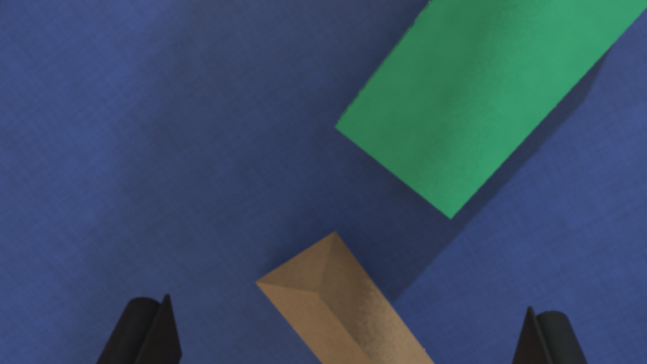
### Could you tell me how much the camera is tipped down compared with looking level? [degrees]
72 deg

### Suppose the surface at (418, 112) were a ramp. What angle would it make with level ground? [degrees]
0 deg

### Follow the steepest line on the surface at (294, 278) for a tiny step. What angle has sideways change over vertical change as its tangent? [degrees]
0 deg

